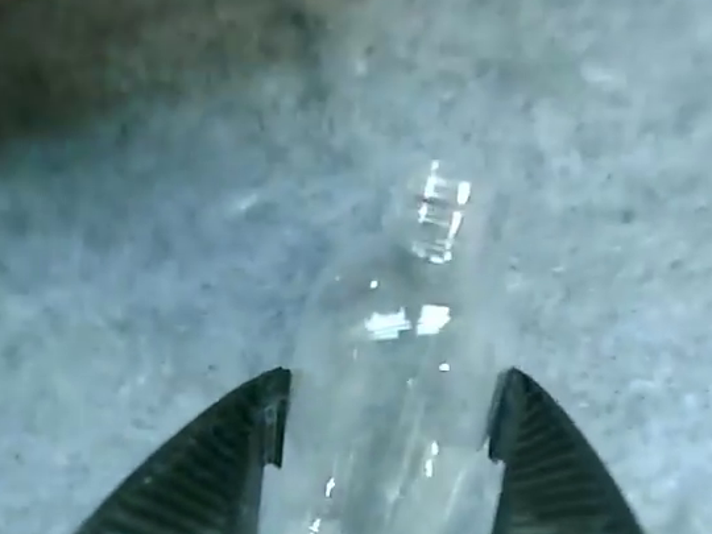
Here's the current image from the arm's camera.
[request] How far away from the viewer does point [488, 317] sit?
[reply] The camera is 5.1 inches from point [488, 317].
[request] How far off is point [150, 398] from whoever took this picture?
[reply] Close to 5.6 inches.
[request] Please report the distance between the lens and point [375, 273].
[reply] Its depth is about 5.0 inches.
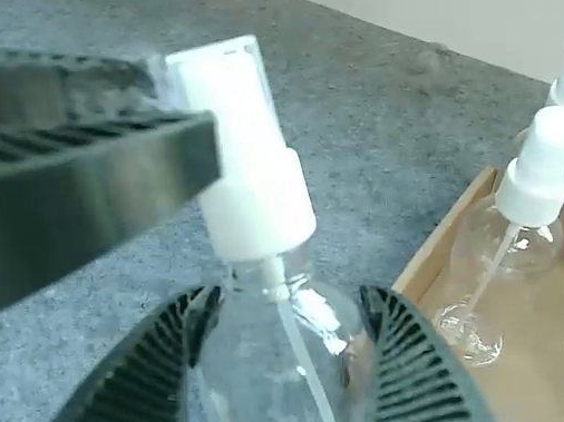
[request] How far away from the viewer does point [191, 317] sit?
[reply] The camera is 4.3 inches from point [191, 317].
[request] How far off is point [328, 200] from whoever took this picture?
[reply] Close to 12.9 inches.
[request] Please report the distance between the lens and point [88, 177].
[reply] Its depth is about 2.5 inches.
